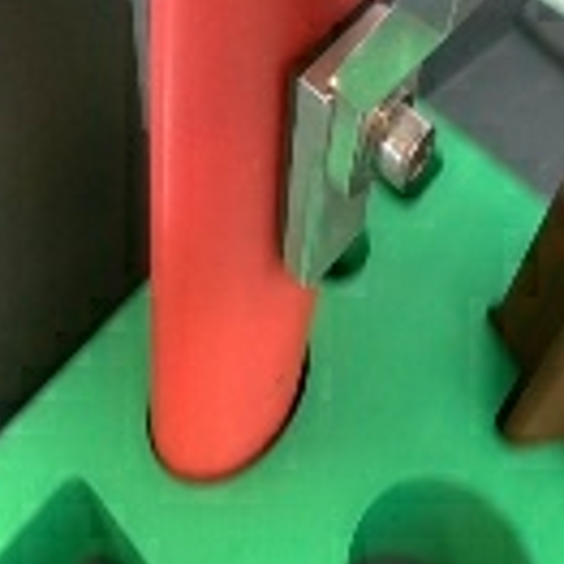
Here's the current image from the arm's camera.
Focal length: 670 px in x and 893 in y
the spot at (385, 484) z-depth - 19.0 cm
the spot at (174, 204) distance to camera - 13.9 cm
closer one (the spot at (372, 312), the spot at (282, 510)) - The spot at (282, 510)
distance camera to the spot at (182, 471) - 18.5 cm
